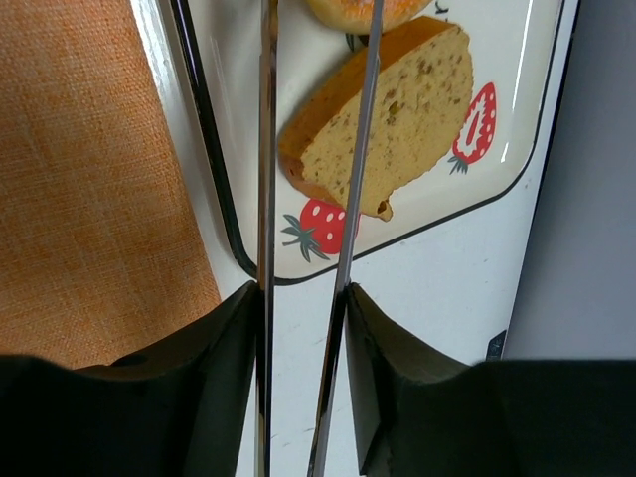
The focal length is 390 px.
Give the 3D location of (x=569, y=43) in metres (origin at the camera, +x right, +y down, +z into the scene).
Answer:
(0.210, -0.168, 0.322)

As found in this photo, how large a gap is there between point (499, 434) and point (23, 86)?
0.182 metres

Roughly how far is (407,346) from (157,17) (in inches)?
6.38

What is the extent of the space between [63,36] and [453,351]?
0.439m

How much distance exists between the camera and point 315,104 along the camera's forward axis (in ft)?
0.677

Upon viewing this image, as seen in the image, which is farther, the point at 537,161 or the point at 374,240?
the point at 537,161

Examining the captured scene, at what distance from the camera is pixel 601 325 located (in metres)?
0.396

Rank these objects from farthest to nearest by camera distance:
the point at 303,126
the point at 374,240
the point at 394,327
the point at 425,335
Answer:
the point at 425,335 → the point at 374,240 → the point at 303,126 → the point at 394,327

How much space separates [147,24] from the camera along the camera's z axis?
15.6 cm

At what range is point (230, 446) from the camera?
97 millimetres

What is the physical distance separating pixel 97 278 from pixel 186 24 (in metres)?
0.122

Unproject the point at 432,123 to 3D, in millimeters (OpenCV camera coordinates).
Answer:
(69, -73, 233)

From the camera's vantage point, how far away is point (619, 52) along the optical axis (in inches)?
12.15

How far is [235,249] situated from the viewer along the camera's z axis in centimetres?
21.6

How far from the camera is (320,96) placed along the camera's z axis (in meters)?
0.208

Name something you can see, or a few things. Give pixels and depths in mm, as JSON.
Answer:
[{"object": "cake slice", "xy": [417, 99], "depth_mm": 216}]

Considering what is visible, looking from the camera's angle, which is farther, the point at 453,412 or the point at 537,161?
the point at 537,161

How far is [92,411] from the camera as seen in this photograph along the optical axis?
0.144 ft
